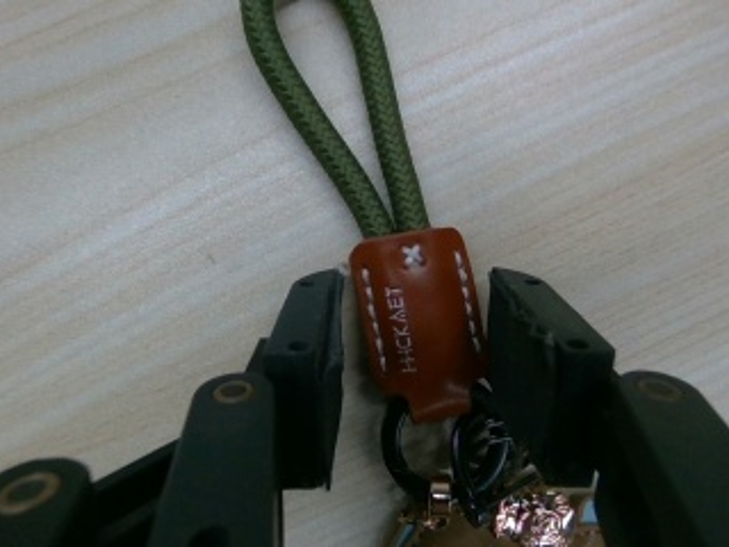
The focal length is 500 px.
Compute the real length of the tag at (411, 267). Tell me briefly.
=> Maybe 3.7 cm.
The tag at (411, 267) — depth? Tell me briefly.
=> That's 9.9 cm.
